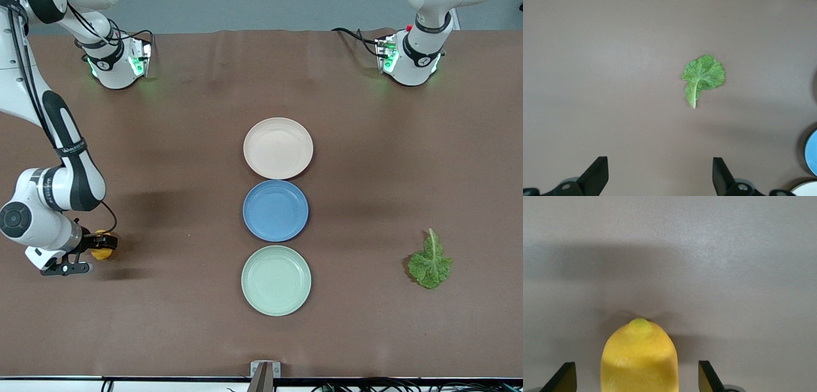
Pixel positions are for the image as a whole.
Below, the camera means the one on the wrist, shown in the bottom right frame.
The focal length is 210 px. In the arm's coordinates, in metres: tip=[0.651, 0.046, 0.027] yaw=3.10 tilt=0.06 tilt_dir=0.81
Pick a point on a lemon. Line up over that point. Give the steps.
Lemon: at (640, 369)
Where the gripper would land: (637, 364)
Gap right in the image ~ 0.005 m
Gap up in the image ~ 0.010 m (as if seen from straight overhead; perspective puts the point's pixel below the landing spot)
Image right, in the arm's axes = (cos(yaw), sin(yaw)) = (cos(3.10), sin(3.10)) = (-0.999, 0.042)
Image up, in the arm's axes = (-sin(yaw), cos(yaw)) = (-0.042, -0.999)
Move = gap right * image right + gap up * image up = 0.005 * (-0.999, 0.042) + 0.010 * (-0.042, -0.999) = (-0.005, -0.010) m
New position = tip + move = (0.651, 0.046) + (-0.005, -0.010) = (0.646, 0.036) m
Length of the move = sqrt((-0.005)**2 + (-0.010)**2) = 0.011 m
Lined up already (within 0.02 m)? 0.011 < 0.02, so yes
